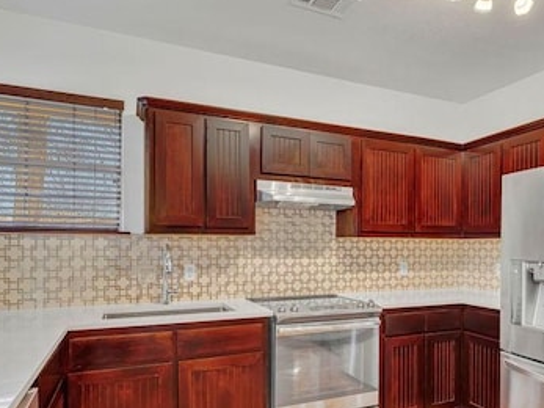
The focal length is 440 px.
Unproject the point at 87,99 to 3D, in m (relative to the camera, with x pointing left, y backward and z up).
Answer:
(1.13, -2.93, 0.63)

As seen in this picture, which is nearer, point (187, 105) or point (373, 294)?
point (187, 105)

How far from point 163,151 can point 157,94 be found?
1.83 feet

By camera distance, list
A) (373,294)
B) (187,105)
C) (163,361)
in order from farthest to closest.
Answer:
(373,294) → (187,105) → (163,361)

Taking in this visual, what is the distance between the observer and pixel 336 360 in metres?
2.79

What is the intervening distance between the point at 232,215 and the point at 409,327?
146 centimetres

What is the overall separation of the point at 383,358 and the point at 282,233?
3.82 ft

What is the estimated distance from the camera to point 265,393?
261 cm

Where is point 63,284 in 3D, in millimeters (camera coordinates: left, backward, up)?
(1280, -2816, -512)

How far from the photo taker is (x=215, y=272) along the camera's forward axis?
3.15 metres

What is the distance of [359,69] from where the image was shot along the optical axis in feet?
11.5

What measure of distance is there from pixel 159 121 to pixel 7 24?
105 cm

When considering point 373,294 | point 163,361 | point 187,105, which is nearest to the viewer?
point 163,361

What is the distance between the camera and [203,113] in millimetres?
2897

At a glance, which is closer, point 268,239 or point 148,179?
point 148,179

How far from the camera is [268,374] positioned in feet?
8.63

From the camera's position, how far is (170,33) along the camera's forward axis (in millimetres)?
3072

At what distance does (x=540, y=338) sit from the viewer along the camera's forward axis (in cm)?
225

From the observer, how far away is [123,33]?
3.11 m

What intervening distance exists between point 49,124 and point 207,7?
3.89ft

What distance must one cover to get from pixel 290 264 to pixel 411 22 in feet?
5.95

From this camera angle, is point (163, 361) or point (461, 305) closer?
point (163, 361)

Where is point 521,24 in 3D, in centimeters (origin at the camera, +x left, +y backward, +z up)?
(-153, -274, 109)
